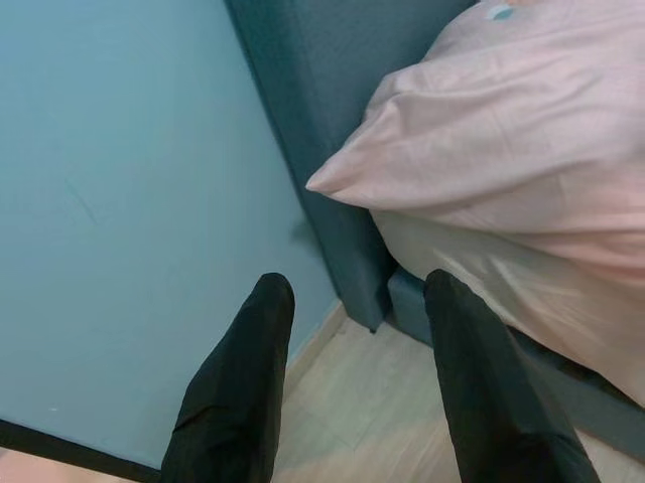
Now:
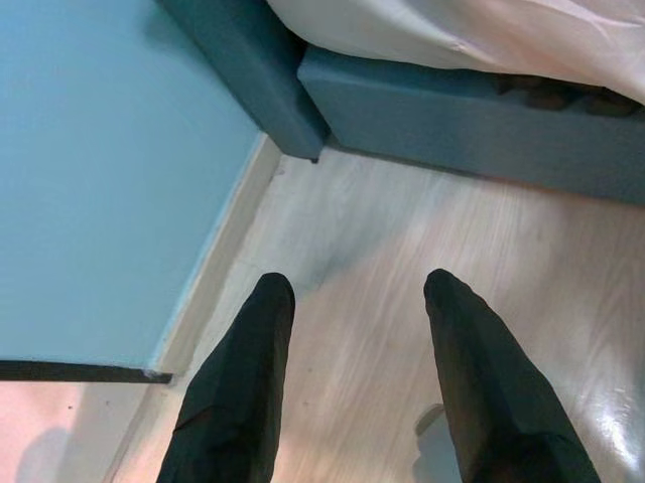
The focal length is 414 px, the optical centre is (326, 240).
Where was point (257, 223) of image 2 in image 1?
[313, 370]
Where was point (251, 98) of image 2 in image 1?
[344, 282]
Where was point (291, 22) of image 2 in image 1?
[397, 257]
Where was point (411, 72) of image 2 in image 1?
hidden
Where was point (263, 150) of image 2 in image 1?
[336, 313]
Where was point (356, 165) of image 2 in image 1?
[407, 345]
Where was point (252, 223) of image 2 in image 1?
[309, 369]
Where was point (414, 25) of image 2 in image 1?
[488, 301]
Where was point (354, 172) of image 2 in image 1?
[404, 350]
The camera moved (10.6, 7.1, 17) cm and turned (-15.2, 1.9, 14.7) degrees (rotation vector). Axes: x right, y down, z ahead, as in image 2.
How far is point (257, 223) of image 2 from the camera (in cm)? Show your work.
In image 1: (313, 370)
Lens distortion: small
Without the rotation = (313, 370) rotated by (15.2, -1.9, -14.7) degrees = (318, 258)
Disparity in x = 318 - 257 = 61 px
Pixels from centre = 318 - 326 = -8 px
Depth = (focal length * move right - pixels from centre * move ahead) / disparity = (414 * 10.6 - (-8) * 17) / 61 = (4388.4 - (-136)) / 61 = 4524.4 / 61 = 74.2 cm
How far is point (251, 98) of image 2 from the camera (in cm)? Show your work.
In image 1: (344, 282)
Lens distortion: small
Without the rotation = (344, 282) rotated by (15.2, -1.9, -14.7) degrees = (326, 168)
Disparity in x = 326 - 251 = 75 px
Pixels from centre = 326 - 326 = 0 px
Depth = (focal length * move right - pixels from centre * move ahead) / disparity = (414 * 10.6 - 0 * 17) / 75 = (4388.4 - 0) / 75 = 4388.4 / 75 = 58.5 cm
